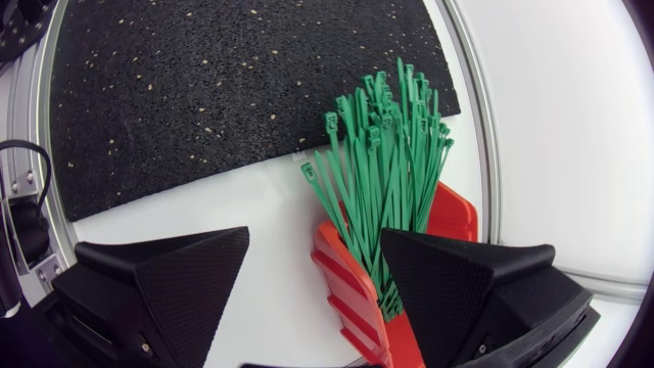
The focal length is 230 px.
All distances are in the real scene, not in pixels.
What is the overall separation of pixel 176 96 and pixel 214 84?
39mm

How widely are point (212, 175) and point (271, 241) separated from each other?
93 mm

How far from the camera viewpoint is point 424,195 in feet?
0.73

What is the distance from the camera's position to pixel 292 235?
0.24m

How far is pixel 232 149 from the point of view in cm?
20.7

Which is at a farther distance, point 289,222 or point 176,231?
point 289,222

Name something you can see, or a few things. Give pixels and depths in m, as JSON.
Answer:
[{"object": "red box", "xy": [353, 289], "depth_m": 0.170}]

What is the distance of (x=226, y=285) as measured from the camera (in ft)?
0.27

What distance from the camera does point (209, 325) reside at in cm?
6.6

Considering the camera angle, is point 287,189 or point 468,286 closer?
point 468,286

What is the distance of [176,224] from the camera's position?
0.19m

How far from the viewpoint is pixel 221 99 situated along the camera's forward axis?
200 mm

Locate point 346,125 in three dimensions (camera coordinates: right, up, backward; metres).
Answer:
(0.020, 0.032, -0.156)

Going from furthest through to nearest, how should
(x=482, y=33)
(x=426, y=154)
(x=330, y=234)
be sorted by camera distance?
(x=482, y=33), (x=426, y=154), (x=330, y=234)

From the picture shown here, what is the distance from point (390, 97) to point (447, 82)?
0.818ft

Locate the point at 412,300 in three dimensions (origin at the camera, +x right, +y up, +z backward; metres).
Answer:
(0.037, -0.050, -0.076)

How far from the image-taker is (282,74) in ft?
0.73

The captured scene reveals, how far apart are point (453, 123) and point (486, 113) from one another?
10.2 centimetres
